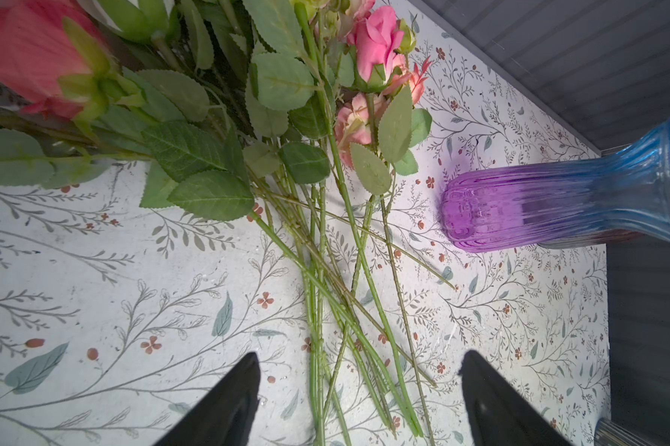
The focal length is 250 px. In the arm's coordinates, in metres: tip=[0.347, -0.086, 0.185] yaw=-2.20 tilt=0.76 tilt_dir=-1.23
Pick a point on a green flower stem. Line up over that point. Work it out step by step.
Green flower stem: at (383, 207)
Going straight down, the gripper lands at: (272, 302)
Error right in the image ≈ 0.101 m
Error up in the image ≈ 0.089 m
Image right, in the arm's axes = (cos(yaw), sin(yaw)) = (cos(-2.20), sin(-2.20)) = (-0.589, -0.808)
Image up, in the arm's axes = (-sin(yaw), cos(yaw)) = (0.808, -0.589)
Move = error right * image right + error up * image up = 0.101 * (-0.589, -0.808) + 0.089 * (0.808, -0.589) = (0.012, -0.134) m
New position = tip + move = (0.347, -0.086) + (0.012, -0.134) = (0.359, -0.220) m
Length of the move = sqrt(0.012^2 + (-0.134)^2) = 0.135 m
Lined up already (within 0.02 m)? 0.135 >= 0.02, so no
